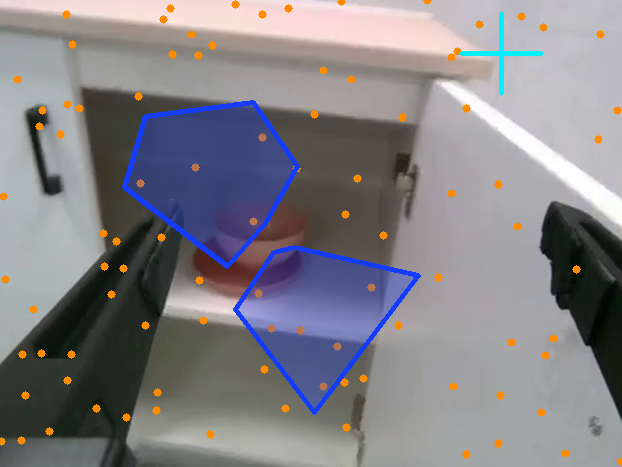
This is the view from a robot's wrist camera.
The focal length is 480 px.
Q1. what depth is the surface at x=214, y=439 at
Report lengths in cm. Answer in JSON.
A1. {"value_cm": 78.4}

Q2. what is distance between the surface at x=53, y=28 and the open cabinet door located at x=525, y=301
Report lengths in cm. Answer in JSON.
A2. {"value_cm": 46.4}

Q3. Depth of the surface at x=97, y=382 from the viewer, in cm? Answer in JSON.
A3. {"value_cm": 7.9}

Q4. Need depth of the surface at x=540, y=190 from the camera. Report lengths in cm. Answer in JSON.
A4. {"value_cm": 24.1}

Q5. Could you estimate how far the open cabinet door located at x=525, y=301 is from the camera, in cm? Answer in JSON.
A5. {"value_cm": 25.4}

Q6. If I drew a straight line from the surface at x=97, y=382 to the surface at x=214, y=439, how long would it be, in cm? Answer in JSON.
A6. {"value_cm": 78.2}

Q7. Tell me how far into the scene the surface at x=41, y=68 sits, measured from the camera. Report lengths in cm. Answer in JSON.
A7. {"value_cm": 48.8}

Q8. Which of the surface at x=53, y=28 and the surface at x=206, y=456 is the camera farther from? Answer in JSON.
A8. {"value": "surface at x=206, y=456"}

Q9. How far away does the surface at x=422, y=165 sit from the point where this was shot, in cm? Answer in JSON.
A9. {"value_cm": 43.9}

